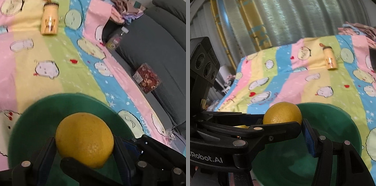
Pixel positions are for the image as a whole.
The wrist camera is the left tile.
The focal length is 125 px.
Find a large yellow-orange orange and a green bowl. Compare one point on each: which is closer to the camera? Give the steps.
Large yellow-orange orange: at (85, 140), depth ≈ 9.5 cm
Green bowl: at (28, 122), depth ≈ 16.2 cm
Comparison: 9.5 < 16.2
Closer: large yellow-orange orange
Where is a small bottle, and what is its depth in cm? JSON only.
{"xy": [116, 40], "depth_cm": 59.8}
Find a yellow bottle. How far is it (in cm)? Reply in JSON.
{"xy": [50, 21], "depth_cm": 37.1}
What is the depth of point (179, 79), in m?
0.509
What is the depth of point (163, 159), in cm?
10.9
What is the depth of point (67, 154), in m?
0.097
